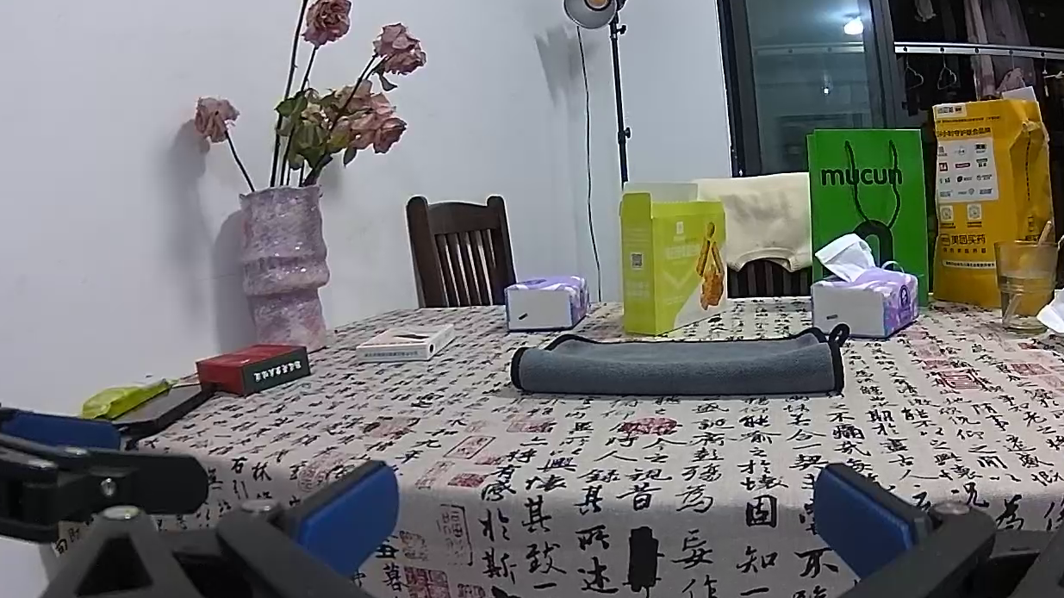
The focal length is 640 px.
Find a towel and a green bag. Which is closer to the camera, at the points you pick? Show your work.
Towel: pixel (767, 210), depth ≈ 176.1 cm
Green bag: pixel (867, 178), depth ≈ 88.3 cm
Depths: 88.3 < 176.1
Closer to the camera: green bag
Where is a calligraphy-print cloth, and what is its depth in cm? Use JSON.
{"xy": [551, 517], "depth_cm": 36.3}
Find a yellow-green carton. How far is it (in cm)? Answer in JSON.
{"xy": [671, 233], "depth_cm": 83.3}
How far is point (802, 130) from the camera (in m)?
2.383
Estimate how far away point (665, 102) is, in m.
2.308
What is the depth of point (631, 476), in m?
0.387
